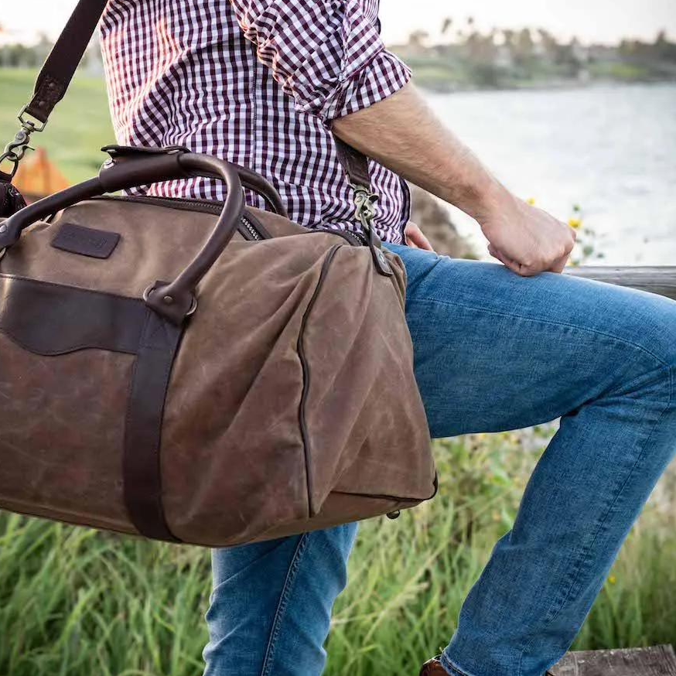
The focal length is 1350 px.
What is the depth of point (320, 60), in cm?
129.6
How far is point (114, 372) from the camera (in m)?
1.240
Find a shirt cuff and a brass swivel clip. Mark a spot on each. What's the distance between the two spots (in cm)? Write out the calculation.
Shirt cuff: at (346, 67), depth ≈ 131.0 cm
Brass swivel clip: at (16, 148), depth ≈ 142.0 cm
Offset in the image plane ≈ 35.0 cm
Depth offset = 142.0 - 131.0 = 11.0 cm
Distance = sqrt(offset in the image plane^2 + depth offset^2) = sqrt(35.0^2 + 11.0^2) = 36.7 cm
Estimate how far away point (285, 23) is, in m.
1.282
